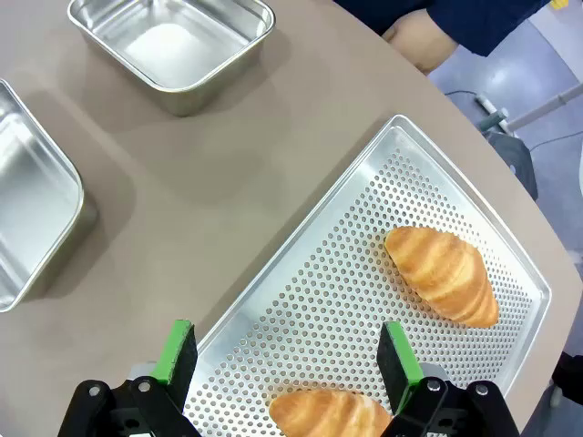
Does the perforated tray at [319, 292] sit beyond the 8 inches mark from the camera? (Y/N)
Y.
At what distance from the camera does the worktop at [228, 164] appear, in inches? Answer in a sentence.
The worktop at [228, 164] sits about 10.6 inches away.
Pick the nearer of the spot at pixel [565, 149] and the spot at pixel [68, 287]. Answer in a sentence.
I'd say the spot at pixel [68, 287].
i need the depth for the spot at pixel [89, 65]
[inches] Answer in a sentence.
The camera is 10.0 inches from the spot at pixel [89, 65].
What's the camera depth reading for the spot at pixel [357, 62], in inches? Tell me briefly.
About 12.3 inches.
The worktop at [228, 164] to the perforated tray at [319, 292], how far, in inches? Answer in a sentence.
That's roughly 5.1 inches.
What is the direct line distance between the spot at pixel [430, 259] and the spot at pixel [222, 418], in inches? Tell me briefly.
Approximately 8.5 inches.
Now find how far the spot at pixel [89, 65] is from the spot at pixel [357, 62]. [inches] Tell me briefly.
Roughly 10.8 inches.
